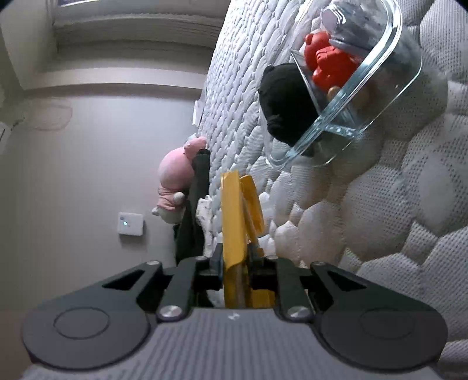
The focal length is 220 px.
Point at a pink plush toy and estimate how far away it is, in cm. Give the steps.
Pixel: (176, 172)
Edge pixels: (162, 218), (187, 141)
Size in the image = √((187 - 162)² + (218 - 141)²) = 81 px
True size ≈ 40.6 cm
Distance = focal length × true size / size in the image = 220 × 40.6 / 81 = 110.3 cm
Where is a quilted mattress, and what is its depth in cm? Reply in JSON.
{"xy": [384, 212], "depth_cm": 13.2}
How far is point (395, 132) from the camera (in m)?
0.123
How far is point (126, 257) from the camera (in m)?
1.110
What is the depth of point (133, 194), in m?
1.235
